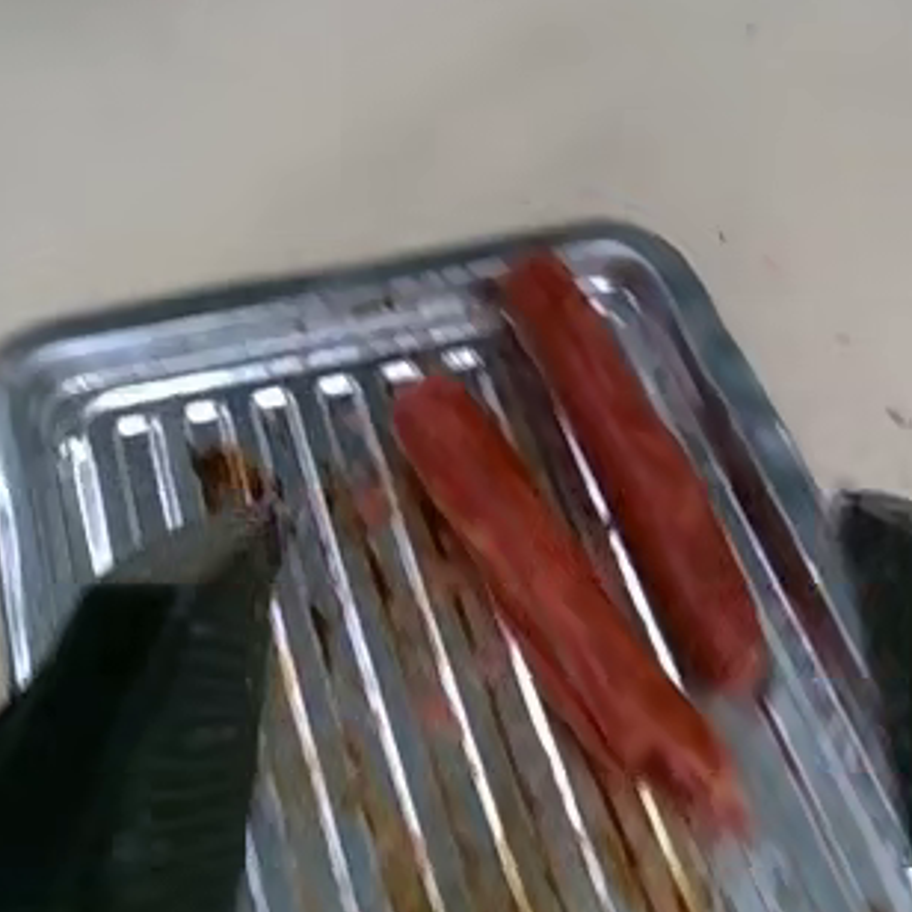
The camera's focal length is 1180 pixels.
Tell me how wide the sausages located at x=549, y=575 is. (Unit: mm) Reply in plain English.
In reality, the sausages located at x=549, y=575 is 16 millimeters wide.

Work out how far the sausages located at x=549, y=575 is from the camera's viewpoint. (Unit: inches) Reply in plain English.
The camera sees the sausages located at x=549, y=575 at a depth of 7.3 inches.

